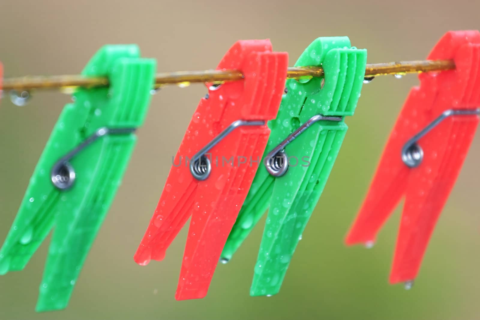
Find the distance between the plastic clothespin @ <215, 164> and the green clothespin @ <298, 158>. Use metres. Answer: approximately 0.024 metres
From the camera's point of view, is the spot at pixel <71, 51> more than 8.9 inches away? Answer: yep
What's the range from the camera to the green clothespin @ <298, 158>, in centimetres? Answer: approximately 24.8 centimetres
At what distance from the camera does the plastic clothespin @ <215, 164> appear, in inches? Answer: approximately 9.4 inches
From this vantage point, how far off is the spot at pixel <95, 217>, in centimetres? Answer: approximately 22.3 centimetres
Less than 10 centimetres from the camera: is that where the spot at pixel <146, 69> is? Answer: nope
